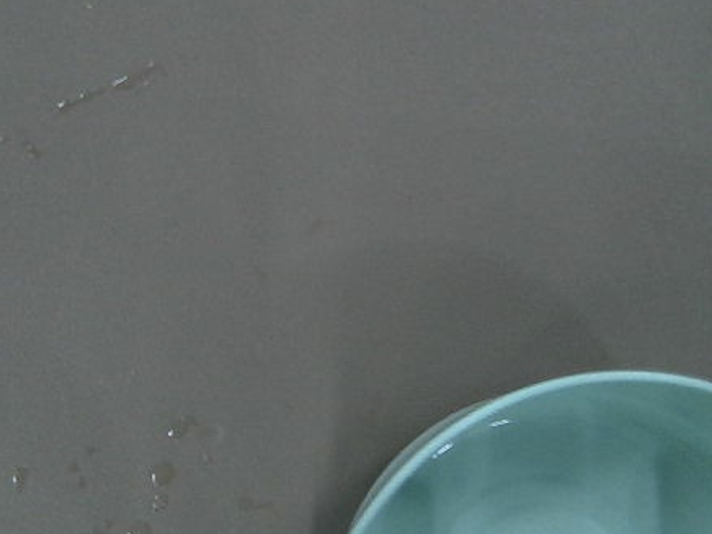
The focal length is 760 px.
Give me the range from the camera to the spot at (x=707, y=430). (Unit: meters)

0.173m.

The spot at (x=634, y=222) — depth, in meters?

Its depth is about 0.195m.

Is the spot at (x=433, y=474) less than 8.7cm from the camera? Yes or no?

no

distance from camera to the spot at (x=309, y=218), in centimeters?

It's 18.4cm away.

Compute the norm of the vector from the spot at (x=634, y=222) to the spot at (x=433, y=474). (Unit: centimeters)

Somewhere around 8.1cm.

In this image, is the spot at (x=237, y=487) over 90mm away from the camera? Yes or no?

yes

